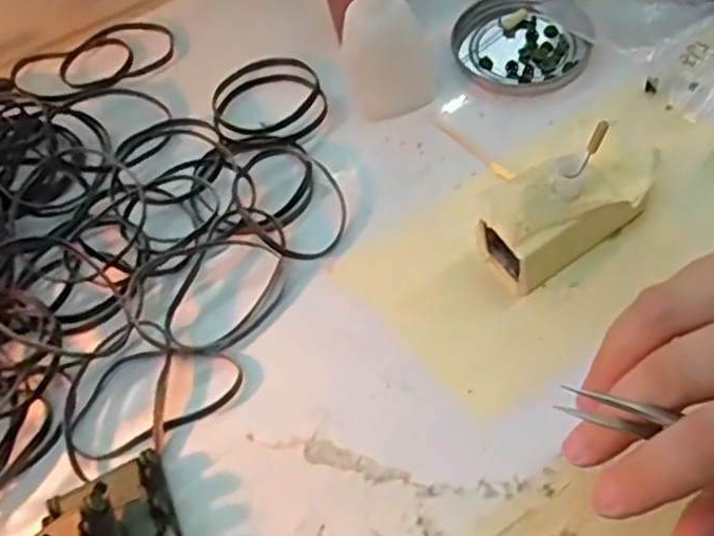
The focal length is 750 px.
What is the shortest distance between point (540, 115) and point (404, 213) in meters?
0.09

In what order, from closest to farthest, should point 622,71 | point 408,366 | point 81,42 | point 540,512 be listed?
point 540,512, point 408,366, point 622,71, point 81,42

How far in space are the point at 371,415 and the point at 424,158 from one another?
0.14m

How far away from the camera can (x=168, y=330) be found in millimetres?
352

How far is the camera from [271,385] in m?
0.34

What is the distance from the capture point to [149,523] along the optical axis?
30.1 centimetres

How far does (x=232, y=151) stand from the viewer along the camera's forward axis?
1.315 ft

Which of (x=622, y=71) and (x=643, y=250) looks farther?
(x=622, y=71)

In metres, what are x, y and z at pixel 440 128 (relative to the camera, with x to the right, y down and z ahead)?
(0.045, -0.075, 0.397)

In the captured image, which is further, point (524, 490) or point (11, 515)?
point (11, 515)

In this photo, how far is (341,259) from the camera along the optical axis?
365 mm

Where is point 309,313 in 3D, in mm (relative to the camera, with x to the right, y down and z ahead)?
(-21, 21, 355)

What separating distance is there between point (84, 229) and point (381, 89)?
0.17 m

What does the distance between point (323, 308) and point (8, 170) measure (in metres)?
0.18

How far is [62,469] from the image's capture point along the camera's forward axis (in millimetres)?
331

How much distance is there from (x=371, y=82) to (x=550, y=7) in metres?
0.12

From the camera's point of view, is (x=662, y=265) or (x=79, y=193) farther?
(x=79, y=193)

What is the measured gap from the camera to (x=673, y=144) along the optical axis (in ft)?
1.17

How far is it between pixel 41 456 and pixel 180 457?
0.06 metres

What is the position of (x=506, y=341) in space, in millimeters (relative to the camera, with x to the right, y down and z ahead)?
(66, 32, 327)

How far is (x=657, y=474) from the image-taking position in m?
0.20

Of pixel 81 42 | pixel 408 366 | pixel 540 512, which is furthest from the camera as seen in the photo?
pixel 81 42

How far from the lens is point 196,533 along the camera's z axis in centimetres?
30.9
